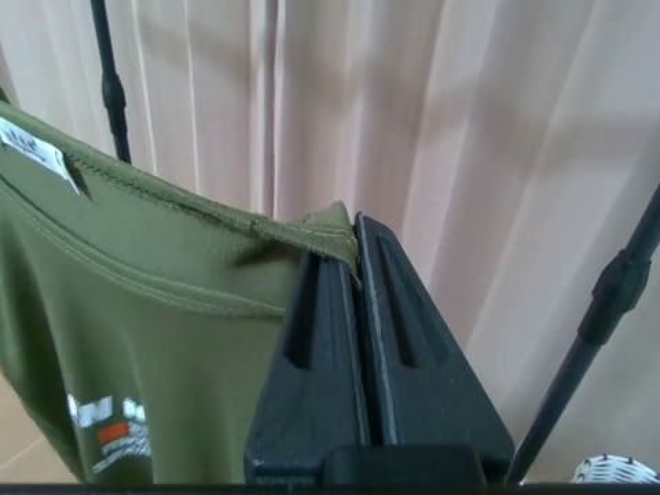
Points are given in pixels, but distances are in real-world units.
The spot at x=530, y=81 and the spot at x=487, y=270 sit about 12.2in from each other.
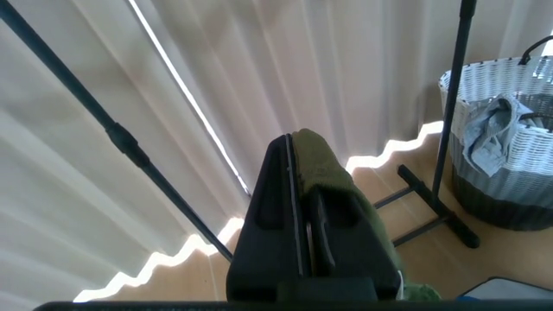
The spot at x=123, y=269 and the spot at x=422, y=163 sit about 52.9in from each other.
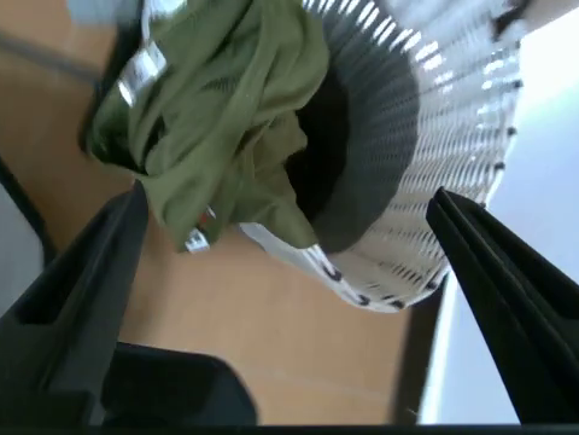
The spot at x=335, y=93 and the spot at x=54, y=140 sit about 18.1in from each other.
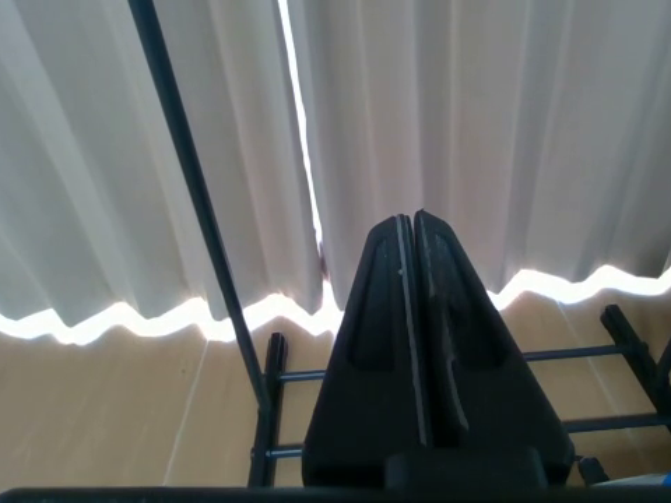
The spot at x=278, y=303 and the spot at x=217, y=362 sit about 7.5in from each other.
